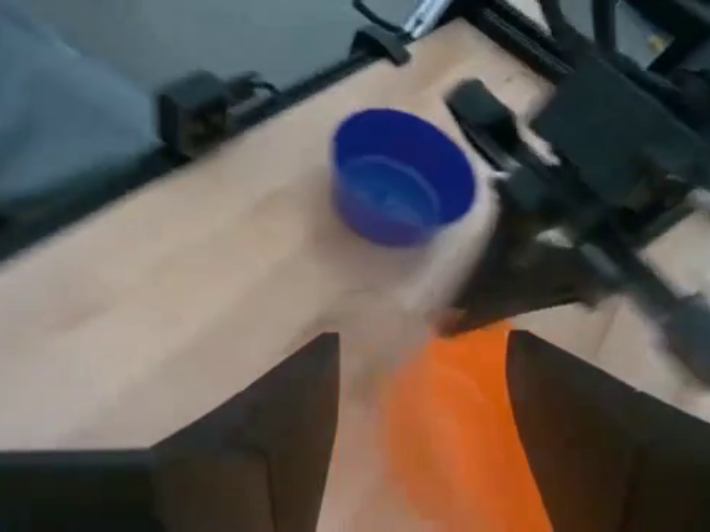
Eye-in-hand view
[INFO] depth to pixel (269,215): 358 mm
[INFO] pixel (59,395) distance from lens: 258 mm
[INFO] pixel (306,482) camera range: 76 mm
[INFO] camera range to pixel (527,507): 296 mm
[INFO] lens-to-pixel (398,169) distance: 420 mm
